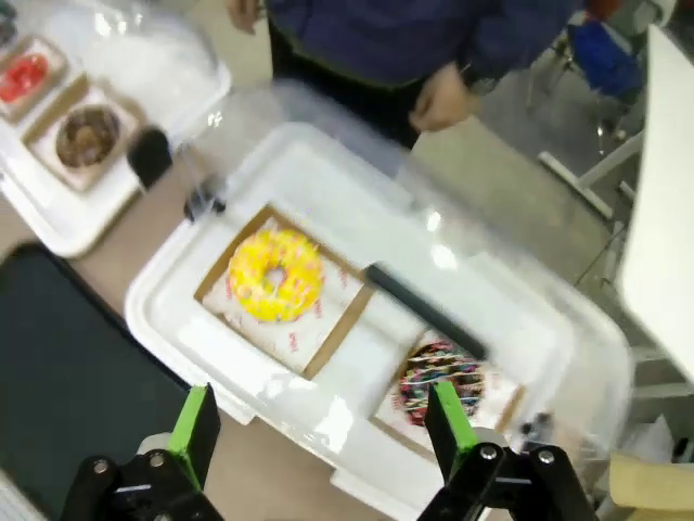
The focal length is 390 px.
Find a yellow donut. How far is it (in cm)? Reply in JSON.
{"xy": [275, 282], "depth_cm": 39.0}
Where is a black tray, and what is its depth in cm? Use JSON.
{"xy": [85, 393], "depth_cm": 34.8}
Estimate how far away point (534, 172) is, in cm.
160.2
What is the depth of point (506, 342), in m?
0.437
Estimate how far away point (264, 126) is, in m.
0.429
